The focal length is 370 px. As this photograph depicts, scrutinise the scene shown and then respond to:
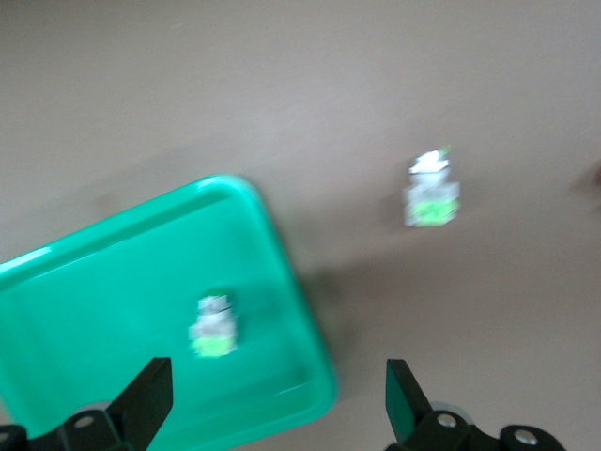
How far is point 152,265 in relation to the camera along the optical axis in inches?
14.80

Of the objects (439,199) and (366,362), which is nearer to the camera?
(439,199)

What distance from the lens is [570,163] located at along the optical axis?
0.34 m

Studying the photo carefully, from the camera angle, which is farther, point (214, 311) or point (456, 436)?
point (214, 311)

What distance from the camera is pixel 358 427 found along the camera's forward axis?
1.313 ft

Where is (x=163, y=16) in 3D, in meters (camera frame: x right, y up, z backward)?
(-0.129, 0.197, -0.334)

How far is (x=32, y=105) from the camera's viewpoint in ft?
1.16

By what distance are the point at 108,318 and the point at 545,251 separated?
0.46 meters

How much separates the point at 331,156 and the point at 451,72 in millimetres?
133

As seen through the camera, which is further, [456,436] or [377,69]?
[377,69]

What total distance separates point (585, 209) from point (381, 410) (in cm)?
29.0

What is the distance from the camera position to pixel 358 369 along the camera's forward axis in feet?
1.27

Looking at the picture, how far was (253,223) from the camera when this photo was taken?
0.34 m

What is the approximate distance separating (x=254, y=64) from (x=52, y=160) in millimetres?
224

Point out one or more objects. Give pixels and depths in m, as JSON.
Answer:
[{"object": "green tray", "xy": [94, 310], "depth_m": 0.388}]

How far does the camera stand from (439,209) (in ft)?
1.09

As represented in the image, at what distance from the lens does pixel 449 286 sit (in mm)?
368

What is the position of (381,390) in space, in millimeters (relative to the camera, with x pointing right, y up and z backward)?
(84, -174, -391)
